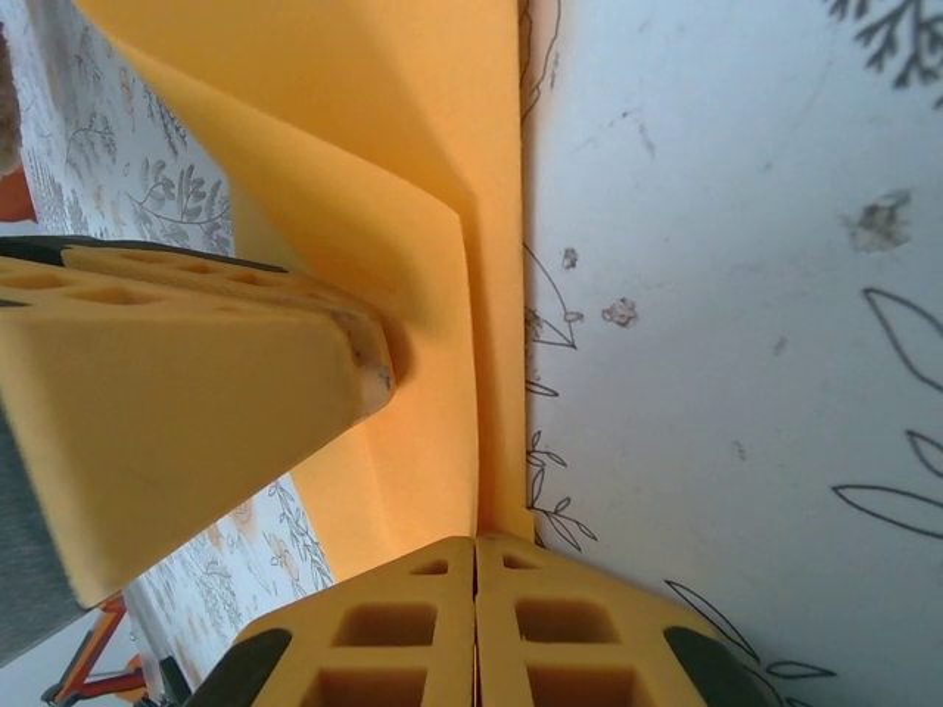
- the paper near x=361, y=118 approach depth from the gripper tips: 0.025 meters.
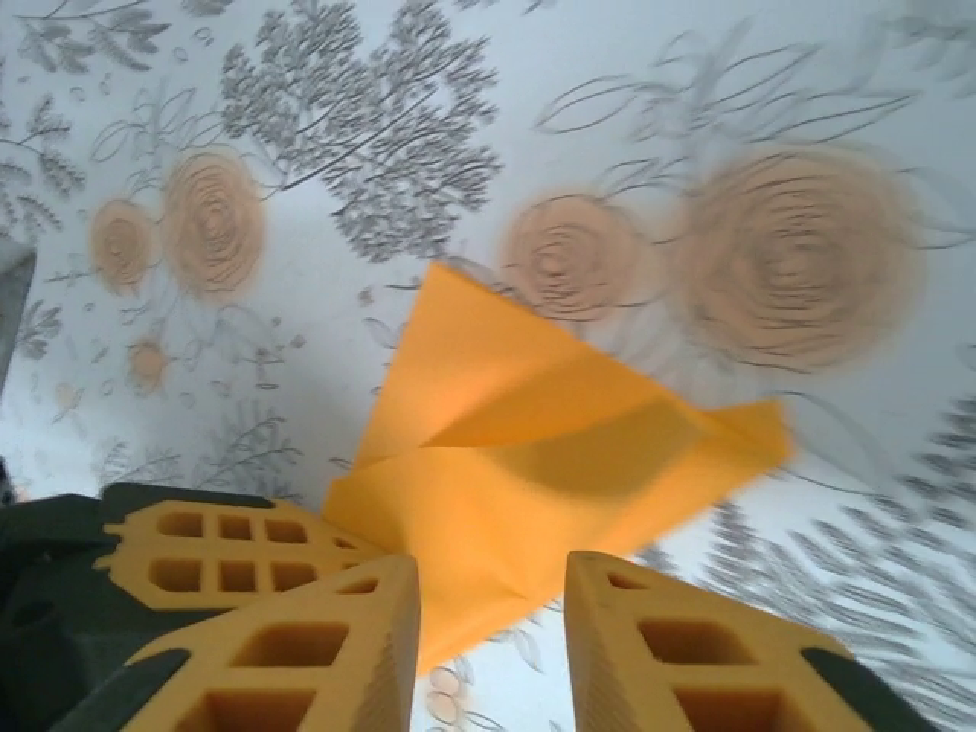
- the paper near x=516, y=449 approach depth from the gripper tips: 0.041 meters.
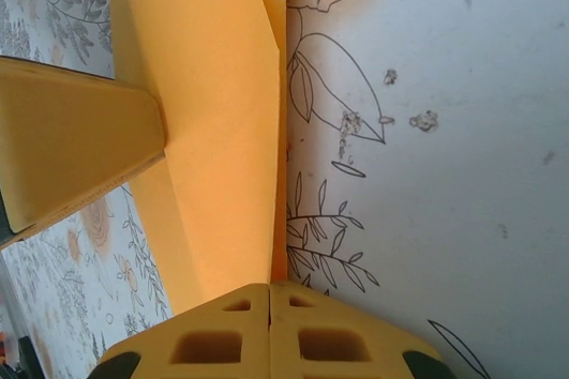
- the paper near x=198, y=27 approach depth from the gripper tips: 0.031 meters.
